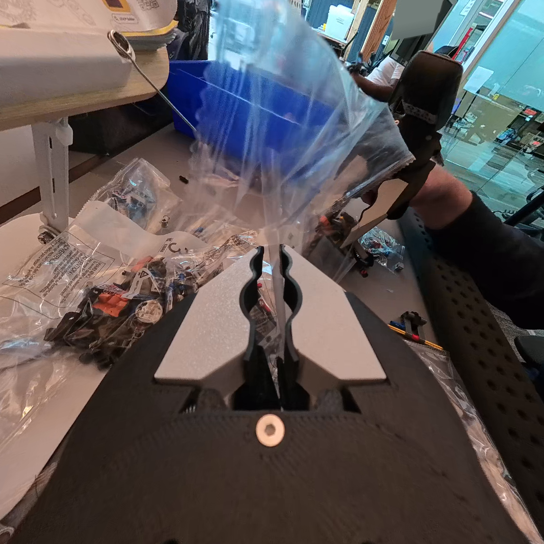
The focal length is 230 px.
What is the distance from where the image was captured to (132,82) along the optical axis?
0.470 feet

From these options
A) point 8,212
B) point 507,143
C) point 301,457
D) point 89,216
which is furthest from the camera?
point 507,143

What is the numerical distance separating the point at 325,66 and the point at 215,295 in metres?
0.154

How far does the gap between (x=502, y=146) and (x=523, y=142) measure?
22.5 centimetres

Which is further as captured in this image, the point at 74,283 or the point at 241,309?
the point at 74,283

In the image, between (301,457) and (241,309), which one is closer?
(301,457)

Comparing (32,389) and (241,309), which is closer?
(241,309)

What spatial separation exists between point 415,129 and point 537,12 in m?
4.460

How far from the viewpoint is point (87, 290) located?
199 millimetres

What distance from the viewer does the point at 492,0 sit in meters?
3.096

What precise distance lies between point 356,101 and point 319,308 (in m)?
0.205

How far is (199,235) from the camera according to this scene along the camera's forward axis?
11.17 inches

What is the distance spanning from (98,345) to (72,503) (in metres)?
0.162

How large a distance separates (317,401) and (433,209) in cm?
37.7

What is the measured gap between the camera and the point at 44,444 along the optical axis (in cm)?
14.1

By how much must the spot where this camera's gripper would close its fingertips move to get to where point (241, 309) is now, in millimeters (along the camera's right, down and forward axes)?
(-12, 30, -65)

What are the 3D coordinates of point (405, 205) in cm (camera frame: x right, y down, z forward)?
(16.7, -8.3, 28.5)

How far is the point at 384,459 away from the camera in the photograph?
0.045 metres

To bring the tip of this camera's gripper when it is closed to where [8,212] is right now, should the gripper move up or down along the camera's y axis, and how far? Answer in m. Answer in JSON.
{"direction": "up", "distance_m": 0.048}

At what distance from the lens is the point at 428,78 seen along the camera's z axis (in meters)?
0.190

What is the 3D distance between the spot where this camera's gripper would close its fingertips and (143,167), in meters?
0.249

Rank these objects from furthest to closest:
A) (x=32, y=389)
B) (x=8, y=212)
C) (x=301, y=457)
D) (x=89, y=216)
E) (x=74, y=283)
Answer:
(x=8, y=212) → (x=89, y=216) → (x=74, y=283) → (x=32, y=389) → (x=301, y=457)

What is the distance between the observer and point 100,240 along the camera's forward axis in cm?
22.0

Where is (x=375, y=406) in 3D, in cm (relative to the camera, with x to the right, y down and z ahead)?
(2.6, 3.4, 5.7)

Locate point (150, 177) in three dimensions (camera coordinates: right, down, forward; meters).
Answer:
(-0.157, -0.121, 0.294)

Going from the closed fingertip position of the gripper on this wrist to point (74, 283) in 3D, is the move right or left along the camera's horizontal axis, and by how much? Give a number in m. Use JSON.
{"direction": "left", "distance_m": 0.168}

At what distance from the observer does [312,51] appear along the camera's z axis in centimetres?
14.3
